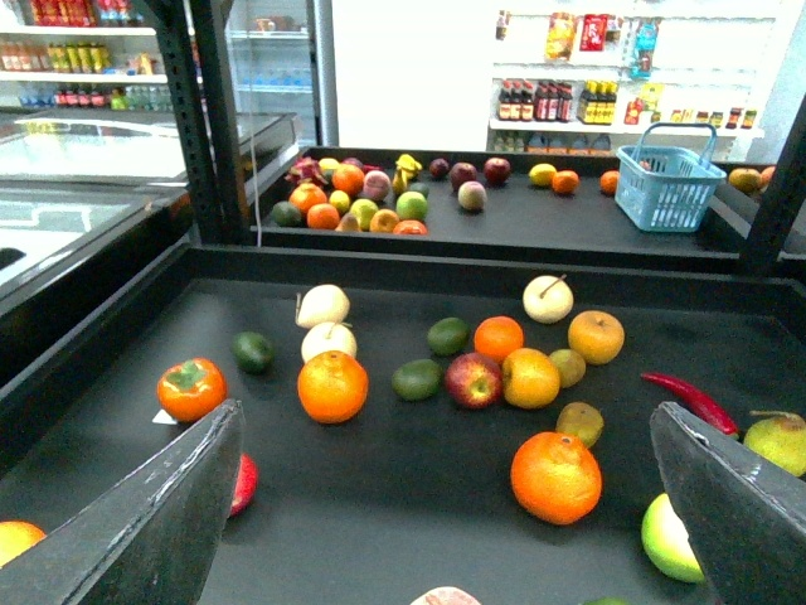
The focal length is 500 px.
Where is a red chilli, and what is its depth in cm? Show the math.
Position in the image: (700, 403)
Edge pixels: (656, 373), (739, 430)
Apparent size = sqrt((739 - 656)^2 + (430 - 373)^2) = 101 px
Physical size: about 14.2 cm
Distance from the camera = focal length * physical size / apparent size = 500 * 14.2 / 101 = 70.3 cm
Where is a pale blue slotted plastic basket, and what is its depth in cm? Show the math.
Position in the image: (664, 195)
Edge pixels: (619, 175), (722, 179)
Apparent size = sqrt((722 - 619)^2 + (179 - 175)^2) = 103 px
Physical size: about 25.4 cm
Distance from the camera = focal length * physical size / apparent size = 500 * 25.4 / 103 = 123.3 cm
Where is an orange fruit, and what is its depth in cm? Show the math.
Position in the image: (556, 475)
Edge pixels: (521, 505), (589, 451)
Apparent size = sqrt((589 - 521)^2 + (505 - 451)^2) = 87 px
Physical size: about 9.6 cm
Distance from the camera = focal length * physical size / apparent size = 500 * 9.6 / 87 = 55.2 cm
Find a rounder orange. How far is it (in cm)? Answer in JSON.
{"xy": [499, 334], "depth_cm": 77.4}
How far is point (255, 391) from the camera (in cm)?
75.0
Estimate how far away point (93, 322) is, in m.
0.768
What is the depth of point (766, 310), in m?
0.933
